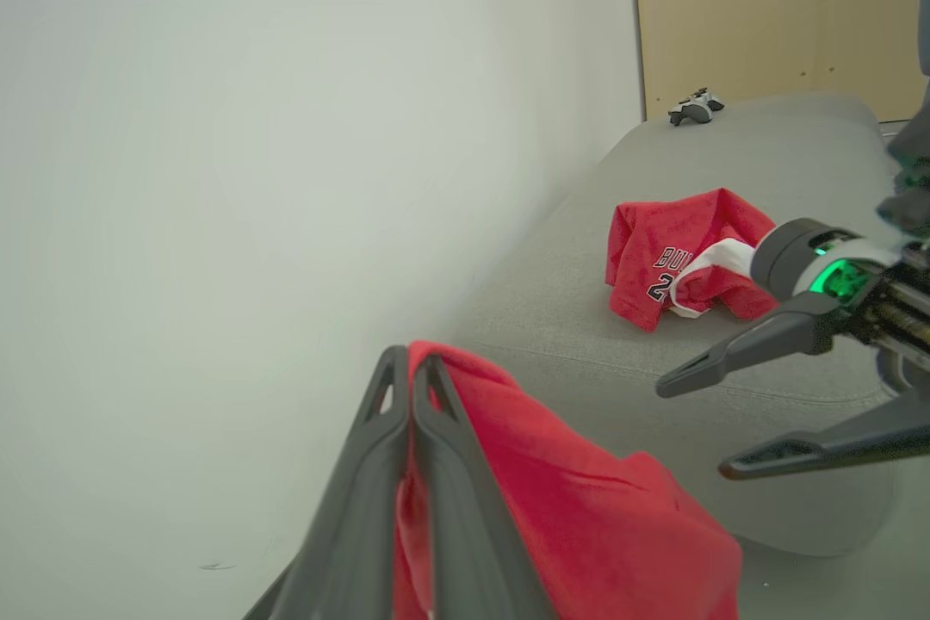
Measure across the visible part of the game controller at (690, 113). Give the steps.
True size ~ 13.8 cm
Edges: (673, 125), (715, 98)
Size in the image = sqrt((715 - 673)**2 + (125 - 98)**2) = 50 px
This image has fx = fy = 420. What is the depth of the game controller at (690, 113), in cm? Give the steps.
Depth = focal length * true size / size in the image = 420 * 13.8 / 50 = 115.9 cm
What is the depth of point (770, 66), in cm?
168.9
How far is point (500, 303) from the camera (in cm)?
73.0
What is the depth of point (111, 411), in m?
0.588
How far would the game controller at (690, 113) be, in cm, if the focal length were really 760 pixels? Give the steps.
Depth = focal length * true size / size in the image = 760 * 13.8 / 50 = 209.8 cm
